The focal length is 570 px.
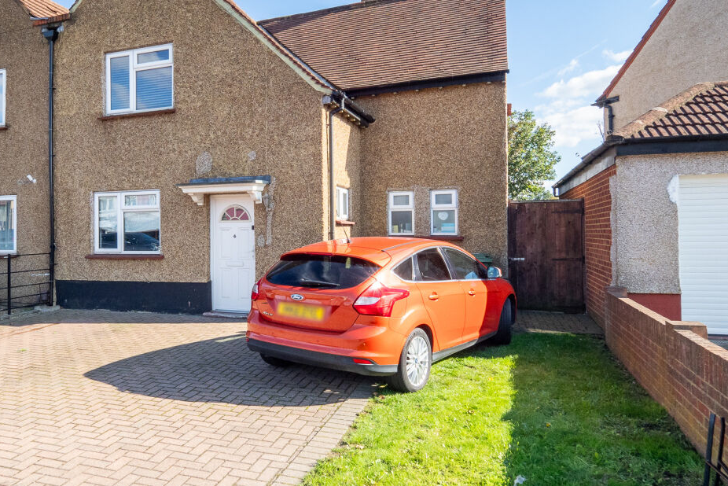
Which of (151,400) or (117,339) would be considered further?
(117,339)

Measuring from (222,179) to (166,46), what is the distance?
3.27 meters

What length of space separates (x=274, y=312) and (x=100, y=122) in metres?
7.69

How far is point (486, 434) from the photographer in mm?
4931

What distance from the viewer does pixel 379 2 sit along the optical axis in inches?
620

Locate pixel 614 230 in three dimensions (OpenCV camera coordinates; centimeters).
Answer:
(351, -20, 903)

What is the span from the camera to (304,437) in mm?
4817

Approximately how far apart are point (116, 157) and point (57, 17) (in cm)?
350

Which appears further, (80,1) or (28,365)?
(80,1)

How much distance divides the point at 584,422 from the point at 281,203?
21.3ft

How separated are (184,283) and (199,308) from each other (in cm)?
59

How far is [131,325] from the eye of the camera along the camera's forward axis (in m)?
9.74

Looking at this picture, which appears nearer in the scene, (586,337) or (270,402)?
(270,402)

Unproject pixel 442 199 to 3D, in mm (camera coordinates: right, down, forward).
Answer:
(1579, -954, 12739)

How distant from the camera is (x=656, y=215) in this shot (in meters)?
8.78

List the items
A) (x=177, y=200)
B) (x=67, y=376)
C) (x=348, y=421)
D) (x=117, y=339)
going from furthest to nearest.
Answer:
(x=177, y=200)
(x=117, y=339)
(x=67, y=376)
(x=348, y=421)

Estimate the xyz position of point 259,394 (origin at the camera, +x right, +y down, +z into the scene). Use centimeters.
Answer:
(-114, 160, 597)

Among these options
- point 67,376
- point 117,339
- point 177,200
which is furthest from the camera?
point 177,200

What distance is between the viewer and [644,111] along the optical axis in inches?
833

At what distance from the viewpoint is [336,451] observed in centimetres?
454

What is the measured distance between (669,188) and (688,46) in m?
12.5

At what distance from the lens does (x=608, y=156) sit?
9274 millimetres

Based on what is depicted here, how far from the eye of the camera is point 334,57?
14.3 m
